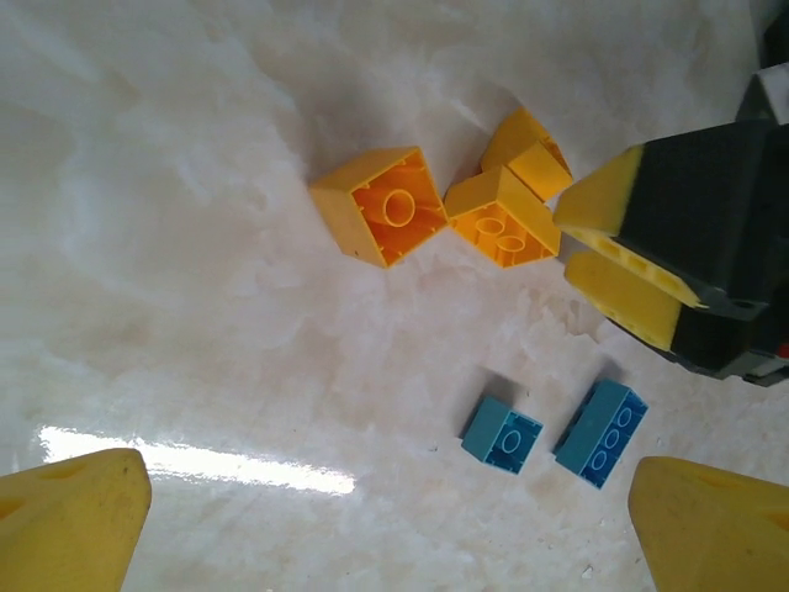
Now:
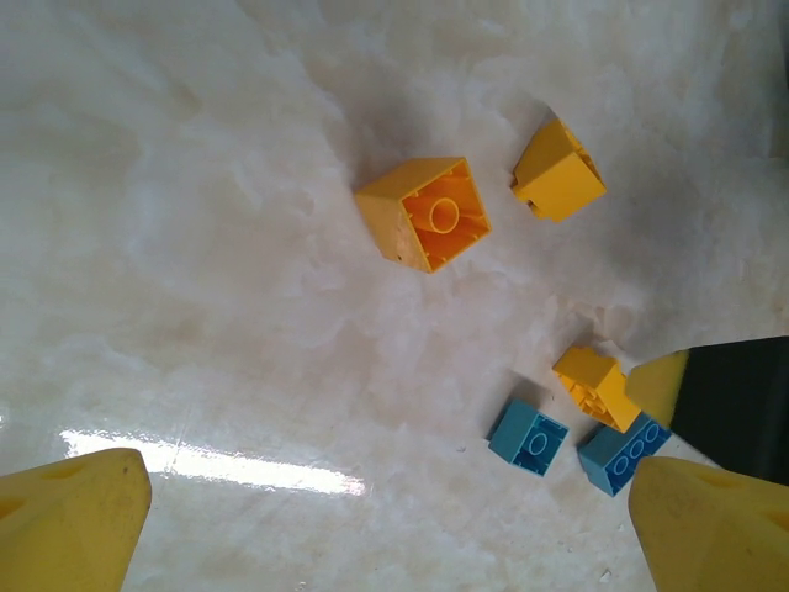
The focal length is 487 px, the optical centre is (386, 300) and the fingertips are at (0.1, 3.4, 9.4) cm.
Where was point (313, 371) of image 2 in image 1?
[273, 373]
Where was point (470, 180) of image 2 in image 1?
[425, 170]
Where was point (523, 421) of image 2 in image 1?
[495, 418]
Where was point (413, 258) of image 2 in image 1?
[368, 253]
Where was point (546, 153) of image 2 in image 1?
[511, 143]
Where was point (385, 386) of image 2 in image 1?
[350, 386]
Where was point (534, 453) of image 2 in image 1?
[507, 451]
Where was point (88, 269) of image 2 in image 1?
[20, 270]
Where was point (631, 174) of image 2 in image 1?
[601, 163]
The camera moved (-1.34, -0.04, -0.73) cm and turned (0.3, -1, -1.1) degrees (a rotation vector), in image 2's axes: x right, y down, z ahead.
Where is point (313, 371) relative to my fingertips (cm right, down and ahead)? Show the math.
In image 1: (273, 373)
Lens distortion: small
Without the rotation = (273, 373) rotated by (-0.3, 1, 1.1) degrees = (280, 373)
Shift in x = 280 - 313 = -33 px
Pixels from centre = 280 - 386 = -106 px
Depth = (focal length * move right - pixels from centre * move ahead) / shift = (487 * (-1.34) - (-106) * (-0.73)) / (-33) = (-652.58 - 77.38) / (-33) = -729.96 / (-33) = 22.1 cm
Right of the camera = (x - centre x) * depth / focal length = (313 - 386) * 22.1 / 487 = -3.3 cm
Down from the camera = (y - centre y) * depth / focal length = (371 - 300) * 22.1 / 487 = 3.2 cm
Offset = (right, down, depth) - fingertips = (-3.3, 3.2, 22.1) - (0.1, 3.4, 9.4) = (-3.4, -0.2, 12.7) cm
Between the fingers? no
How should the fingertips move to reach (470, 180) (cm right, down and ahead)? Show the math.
In image 1: (425, 170)
Lens distortion: small
Without the rotation = (425, 170) rotated by (-0.3, 1, 1.1) degrees = (436, 173)
Shift in x = 436 - 470 = -34 px
Pixels from centre = 436 - 386 = 50 px
Depth = (focal length * move right - pixels from centre * move ahead) / shift = (487 * (-1.34) - 50 * (-0.73)) / (-34) = (-652.58 - (-36.5)) / (-34) = -616.08 / (-34) = 18.1 cm
Right of the camera = (x - centre x) * depth / focal length = (470 - 386) * 18.1 / 487 = 3.1 cm
Down from the camera = (y - centre y) * depth / focal length = (180 - 300) * 18.1 / 487 = -4.5 cm
Offset = (right, down, depth) - fingertips = (3.1, -4.5, 18.1) - (0.1, 3.4, 9.4) = (3.0, -7.9, 8.7) cm
Between the fingers? no
